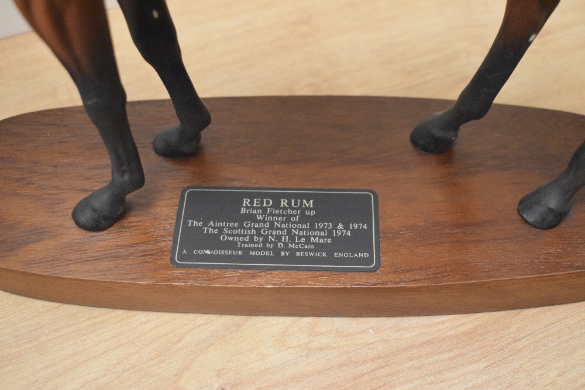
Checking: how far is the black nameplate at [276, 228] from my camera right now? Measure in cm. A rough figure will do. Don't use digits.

Thirty-six centimetres

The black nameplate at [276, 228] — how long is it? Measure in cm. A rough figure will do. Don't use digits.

Seven centimetres

